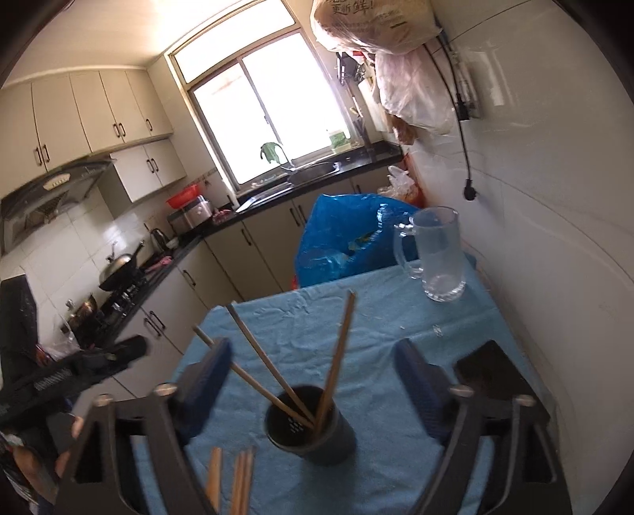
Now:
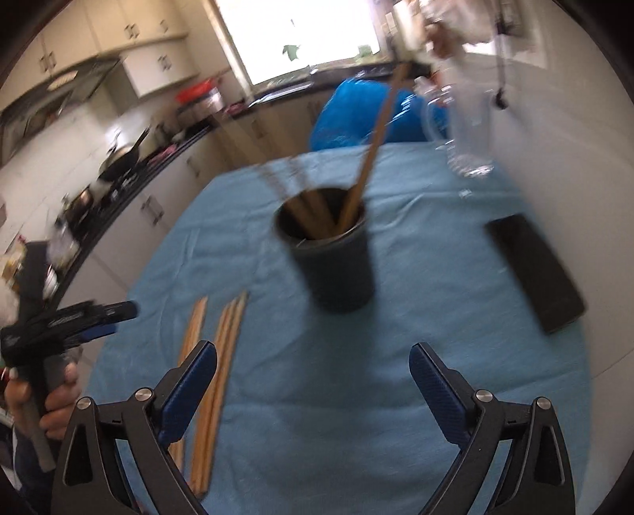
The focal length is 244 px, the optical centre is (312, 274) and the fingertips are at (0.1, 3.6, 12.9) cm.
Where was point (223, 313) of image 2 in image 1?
[237, 461]
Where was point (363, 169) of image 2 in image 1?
[332, 370]
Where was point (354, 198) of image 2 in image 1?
[327, 398]
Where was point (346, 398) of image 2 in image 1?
out of view
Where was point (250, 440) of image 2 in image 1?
out of view
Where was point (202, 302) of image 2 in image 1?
[217, 451]
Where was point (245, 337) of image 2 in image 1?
[257, 483]
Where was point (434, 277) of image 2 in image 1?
[407, 428]
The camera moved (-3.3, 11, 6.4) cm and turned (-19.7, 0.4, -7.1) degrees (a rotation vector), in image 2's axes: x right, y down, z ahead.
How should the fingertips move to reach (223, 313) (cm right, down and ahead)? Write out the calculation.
Same point in image 1: (237, 461)
Lens distortion: too large to triangulate
Depth ≈ 28.5 cm
Right of the camera ≈ -10.9 cm
Down from the camera ≈ 4.9 cm
Offset = (right, down, depth) - fingertips = (-10.9, 4.9, 28.5) - (0.1, 3.6, 12.9) = (-11.0, 1.3, 15.6) cm
Is that point where the fingertips would close? no
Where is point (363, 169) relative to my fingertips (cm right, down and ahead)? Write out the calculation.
Same point in image 1: (332, 370)
Lens distortion: too large to triangulate
Depth ≈ 17.4 cm
Right of the camera ≈ 4.0 cm
Down from the camera ≈ -8.2 cm
Offset = (right, down, depth) - fingertips = (4.0, -8.2, 17.4) - (0.1, 3.6, 12.9) = (3.9, -11.8, 4.5) cm
Is that point where the fingertips would close? no
